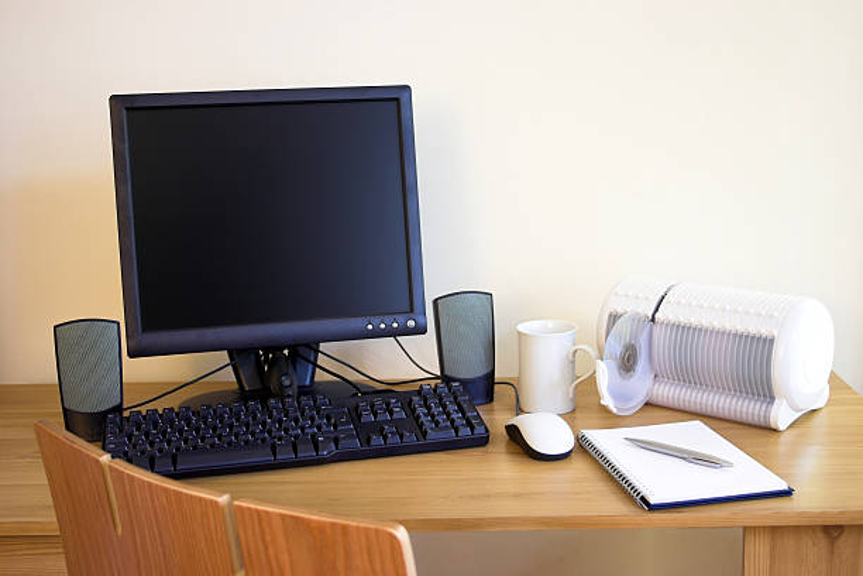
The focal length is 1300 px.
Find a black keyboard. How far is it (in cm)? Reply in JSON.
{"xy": [295, 429], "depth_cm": 144.2}
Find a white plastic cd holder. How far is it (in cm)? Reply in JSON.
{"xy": [712, 352], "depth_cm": 150.2}
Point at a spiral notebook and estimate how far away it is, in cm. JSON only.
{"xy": [677, 472], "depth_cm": 135.4}
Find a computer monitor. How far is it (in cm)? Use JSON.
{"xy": [268, 225], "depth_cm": 154.1}
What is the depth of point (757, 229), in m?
1.703
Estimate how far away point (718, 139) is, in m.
1.684
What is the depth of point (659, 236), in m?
1.714
